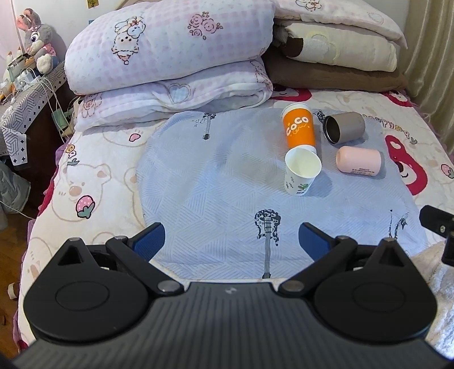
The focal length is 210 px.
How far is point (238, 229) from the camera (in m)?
0.378
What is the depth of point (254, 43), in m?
0.472
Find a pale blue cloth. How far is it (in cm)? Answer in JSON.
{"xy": [207, 190], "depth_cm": 43.0}
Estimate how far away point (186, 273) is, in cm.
34.3
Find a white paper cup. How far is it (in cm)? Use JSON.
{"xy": [303, 164], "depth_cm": 37.0}
